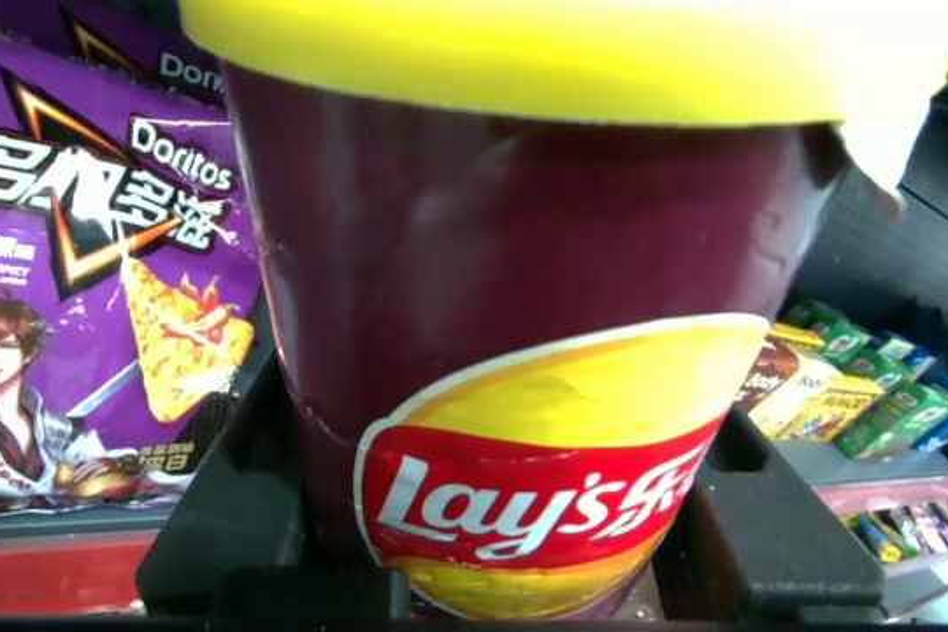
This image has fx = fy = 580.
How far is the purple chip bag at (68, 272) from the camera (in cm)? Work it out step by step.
Physical size ~ 20.7 cm
Opposite edges: (68, 62), (68, 508)
Apparent size = 508 - 62 = 446 px
Depth = focal length * physical size / apparent size = 580 * 20.7 / 446 = 26.9 cm
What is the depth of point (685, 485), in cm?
7.7
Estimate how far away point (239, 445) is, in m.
0.09
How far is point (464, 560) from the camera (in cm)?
7.2
